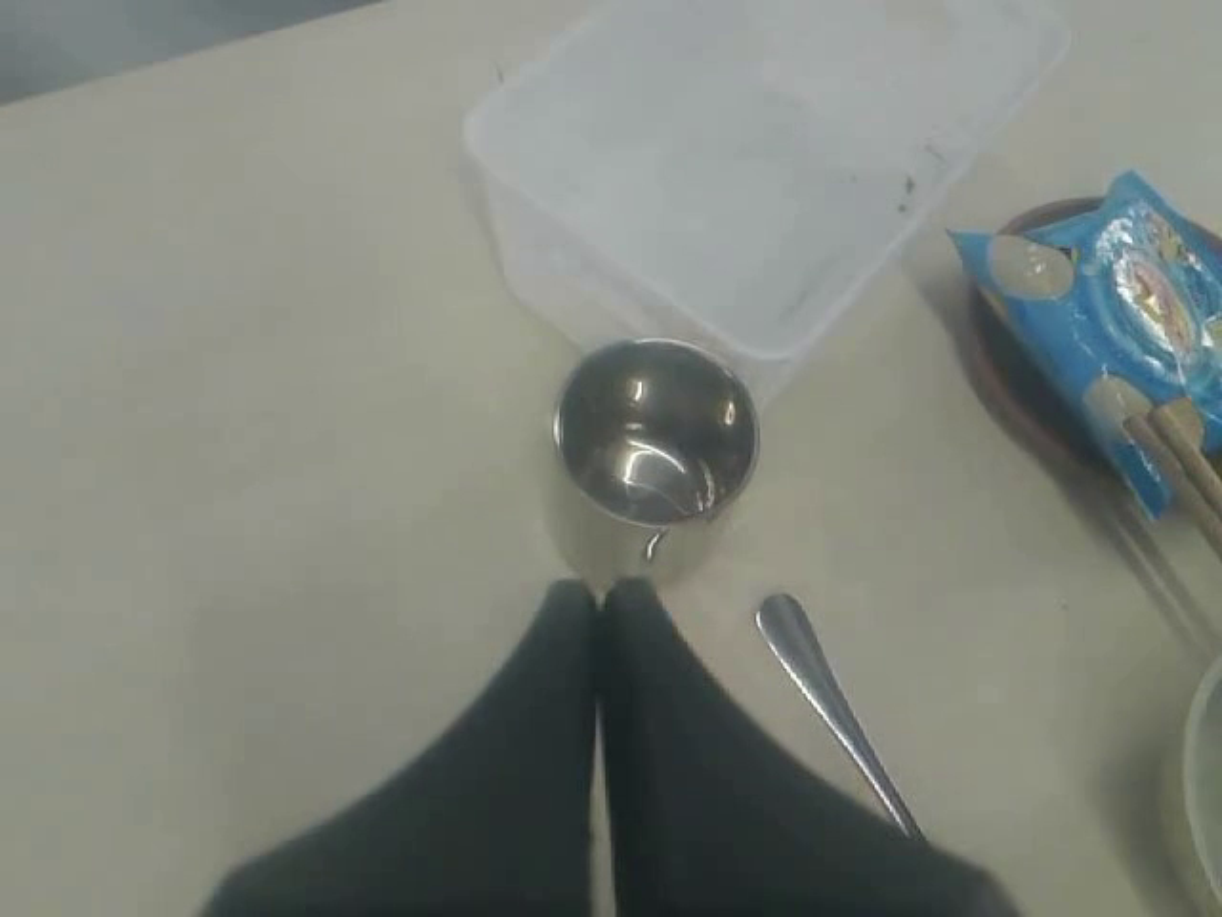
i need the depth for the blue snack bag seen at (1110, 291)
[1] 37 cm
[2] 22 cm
[1]

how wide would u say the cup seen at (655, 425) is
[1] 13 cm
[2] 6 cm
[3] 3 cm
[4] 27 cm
[2]

